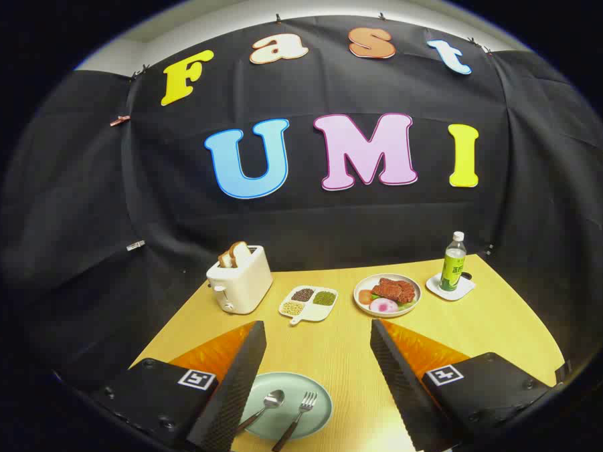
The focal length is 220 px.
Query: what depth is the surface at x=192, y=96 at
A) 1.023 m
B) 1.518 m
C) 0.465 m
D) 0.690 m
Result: D) 0.690 m
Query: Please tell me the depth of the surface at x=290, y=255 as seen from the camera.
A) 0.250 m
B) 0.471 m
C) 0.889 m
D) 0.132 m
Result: C) 0.889 m
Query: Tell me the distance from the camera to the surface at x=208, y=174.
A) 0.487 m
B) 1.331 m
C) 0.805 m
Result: C) 0.805 m
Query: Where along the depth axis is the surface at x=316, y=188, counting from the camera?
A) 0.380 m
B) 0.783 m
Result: B) 0.783 m
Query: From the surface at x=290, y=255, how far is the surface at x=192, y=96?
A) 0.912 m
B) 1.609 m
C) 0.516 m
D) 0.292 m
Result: A) 0.912 m
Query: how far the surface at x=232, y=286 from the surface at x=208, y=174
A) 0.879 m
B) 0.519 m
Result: B) 0.519 m
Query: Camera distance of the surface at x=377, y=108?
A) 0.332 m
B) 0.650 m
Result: B) 0.650 m
